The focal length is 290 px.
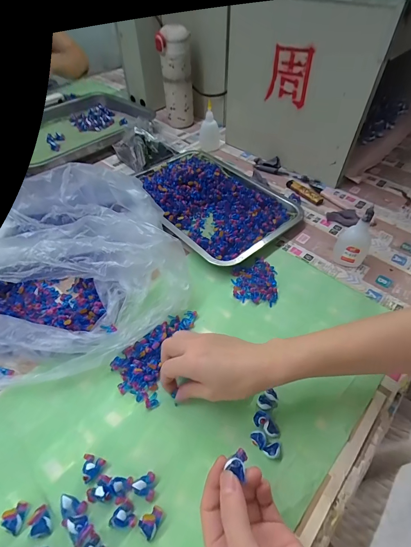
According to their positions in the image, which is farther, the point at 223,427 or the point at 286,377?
the point at 223,427

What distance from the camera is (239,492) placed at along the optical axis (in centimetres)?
21.2

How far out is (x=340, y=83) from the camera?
0.520 meters

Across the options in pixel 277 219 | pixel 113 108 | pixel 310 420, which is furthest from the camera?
pixel 113 108

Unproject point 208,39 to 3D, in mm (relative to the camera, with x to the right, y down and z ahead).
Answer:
(9, -576, 718)

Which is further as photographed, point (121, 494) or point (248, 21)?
point (248, 21)

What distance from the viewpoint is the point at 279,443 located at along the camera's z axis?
0.293 meters

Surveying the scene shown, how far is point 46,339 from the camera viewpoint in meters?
0.334

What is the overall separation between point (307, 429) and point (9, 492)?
0.293m

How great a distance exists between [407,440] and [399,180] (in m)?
0.494

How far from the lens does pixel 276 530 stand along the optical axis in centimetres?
22.1

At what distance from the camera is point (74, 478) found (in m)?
0.277

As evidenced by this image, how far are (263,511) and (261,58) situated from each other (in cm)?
74.9

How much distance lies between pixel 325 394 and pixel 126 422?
0.219 metres

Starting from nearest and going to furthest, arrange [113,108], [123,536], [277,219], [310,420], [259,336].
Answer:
1. [123,536]
2. [310,420]
3. [259,336]
4. [277,219]
5. [113,108]

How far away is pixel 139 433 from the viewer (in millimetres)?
304

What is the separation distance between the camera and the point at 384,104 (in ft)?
2.481

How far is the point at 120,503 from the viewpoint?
0.854 ft

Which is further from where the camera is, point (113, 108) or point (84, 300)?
point (113, 108)

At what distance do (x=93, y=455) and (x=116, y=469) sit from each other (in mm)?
27

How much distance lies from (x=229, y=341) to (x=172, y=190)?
0.332 m

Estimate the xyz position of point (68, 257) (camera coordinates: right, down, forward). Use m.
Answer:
(-0.145, -0.017, 0.309)

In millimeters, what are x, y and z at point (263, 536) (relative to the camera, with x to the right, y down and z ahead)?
(43, 195, 216)
